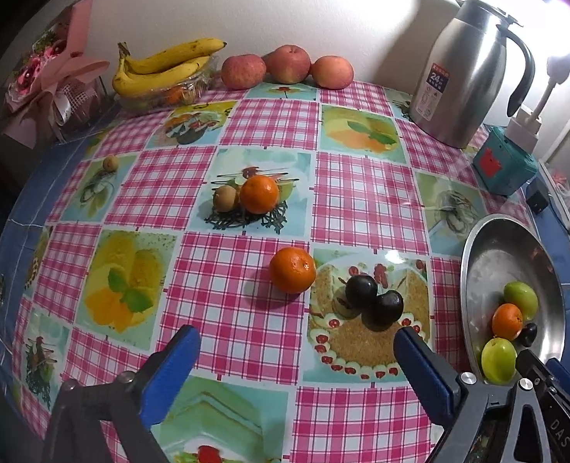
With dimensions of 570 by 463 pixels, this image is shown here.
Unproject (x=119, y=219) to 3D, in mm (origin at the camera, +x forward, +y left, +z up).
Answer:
(231, 195, 19)

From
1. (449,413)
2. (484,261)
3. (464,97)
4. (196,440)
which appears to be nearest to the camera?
(449,413)

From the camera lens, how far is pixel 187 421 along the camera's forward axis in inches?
5.19

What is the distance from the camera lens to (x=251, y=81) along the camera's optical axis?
1.144 ft

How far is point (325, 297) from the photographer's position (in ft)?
0.62

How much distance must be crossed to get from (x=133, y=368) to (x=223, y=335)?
0.10 m

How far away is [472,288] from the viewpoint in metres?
0.19

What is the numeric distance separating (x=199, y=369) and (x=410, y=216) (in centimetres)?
25.0

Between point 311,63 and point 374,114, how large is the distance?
169 millimetres

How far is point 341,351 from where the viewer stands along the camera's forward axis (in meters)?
0.17

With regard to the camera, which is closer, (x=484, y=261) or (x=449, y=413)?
(x=449, y=413)

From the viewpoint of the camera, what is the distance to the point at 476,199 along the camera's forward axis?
24.8cm

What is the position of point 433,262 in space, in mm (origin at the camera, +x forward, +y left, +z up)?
(203, -149, -27)

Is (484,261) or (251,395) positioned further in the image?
(484,261)

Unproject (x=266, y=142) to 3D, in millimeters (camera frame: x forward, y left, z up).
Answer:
(283, 24, 112)

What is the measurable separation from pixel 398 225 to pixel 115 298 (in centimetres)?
29.7

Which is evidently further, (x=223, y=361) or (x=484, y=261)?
(x=484, y=261)

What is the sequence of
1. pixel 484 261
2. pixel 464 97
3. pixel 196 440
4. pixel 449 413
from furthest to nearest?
pixel 464 97 → pixel 484 261 → pixel 196 440 → pixel 449 413

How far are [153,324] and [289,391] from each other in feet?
0.42

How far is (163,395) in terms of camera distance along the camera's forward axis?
0.06m

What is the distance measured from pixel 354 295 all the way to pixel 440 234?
0.13m

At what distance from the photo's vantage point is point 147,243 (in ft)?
0.71

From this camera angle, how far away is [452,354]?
157 millimetres
